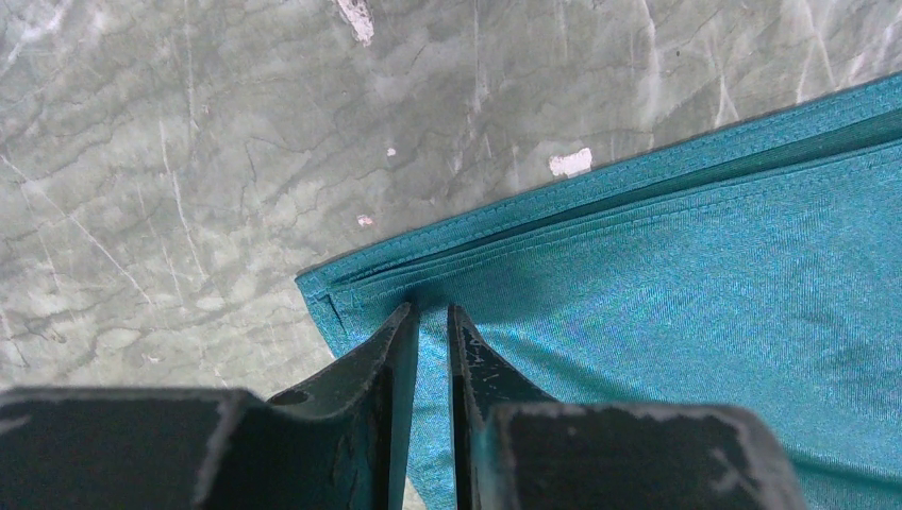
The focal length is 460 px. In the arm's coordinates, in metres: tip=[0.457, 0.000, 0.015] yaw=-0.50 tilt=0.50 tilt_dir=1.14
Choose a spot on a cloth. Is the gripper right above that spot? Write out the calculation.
Cloth: pixel (684, 278)
Spot straight below the gripper: (431, 309)
Error right in the image ~ 0.079 m
Error up in the image ~ 0.014 m
Image right, in the arm's axes = (cos(yaw), sin(yaw)) = (cos(-0.50), sin(-0.50)) = (0.878, -0.479)
Image up, in the arm's axes = (-sin(yaw), cos(yaw)) = (0.479, 0.878)
Move = error right * image right + error up * image up = 0.079 * (0.878, -0.479) + 0.014 * (0.479, 0.878) = (0.076, -0.026) m
Target = tip + move = (0.457, 0.000) + (0.076, -0.026) = (0.533, -0.026) m
Length of the move = sqrt(0.076**2 + (-0.026)**2) = 0.080 m
Lined up (within 0.02 m)? 0.080 >= 0.02, so no
